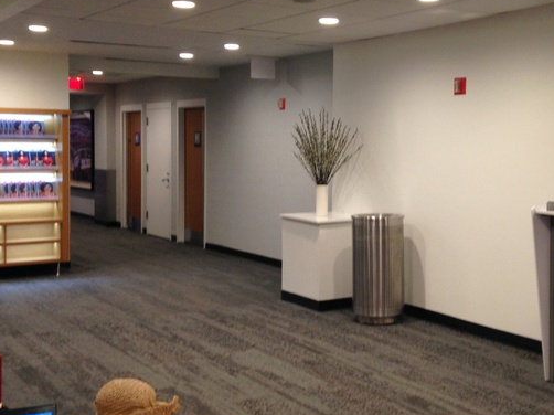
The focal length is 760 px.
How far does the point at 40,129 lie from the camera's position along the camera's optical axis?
8.91 meters

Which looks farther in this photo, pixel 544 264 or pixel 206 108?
pixel 206 108

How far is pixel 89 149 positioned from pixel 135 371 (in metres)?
9.61

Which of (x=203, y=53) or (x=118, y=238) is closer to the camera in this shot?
(x=203, y=53)

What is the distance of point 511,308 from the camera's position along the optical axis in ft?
18.3

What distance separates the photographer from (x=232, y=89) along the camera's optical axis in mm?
10117

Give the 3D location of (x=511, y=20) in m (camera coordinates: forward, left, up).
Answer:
(5.52, -1.76, 1.40)

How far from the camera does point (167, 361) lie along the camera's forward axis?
535 cm

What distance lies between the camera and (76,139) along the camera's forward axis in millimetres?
14731

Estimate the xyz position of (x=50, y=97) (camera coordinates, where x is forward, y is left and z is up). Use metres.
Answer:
(8.96, 2.61, 1.28)

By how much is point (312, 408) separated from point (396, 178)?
289cm

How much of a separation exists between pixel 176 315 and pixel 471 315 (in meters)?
2.55

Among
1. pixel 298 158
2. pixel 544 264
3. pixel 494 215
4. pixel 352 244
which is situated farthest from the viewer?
pixel 298 158

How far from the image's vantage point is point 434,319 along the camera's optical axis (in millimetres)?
6411

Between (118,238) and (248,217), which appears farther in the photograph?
(118,238)

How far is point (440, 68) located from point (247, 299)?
286 centimetres

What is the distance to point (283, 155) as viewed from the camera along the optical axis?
9073 millimetres

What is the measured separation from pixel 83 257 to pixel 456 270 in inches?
219

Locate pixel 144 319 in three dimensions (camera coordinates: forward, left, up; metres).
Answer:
(6.60, 1.12, -0.95)

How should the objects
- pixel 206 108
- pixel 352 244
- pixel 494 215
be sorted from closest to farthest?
pixel 494 215
pixel 352 244
pixel 206 108

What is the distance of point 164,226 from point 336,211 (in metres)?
4.86

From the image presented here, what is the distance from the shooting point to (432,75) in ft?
20.7

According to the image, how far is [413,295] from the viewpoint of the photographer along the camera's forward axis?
660cm
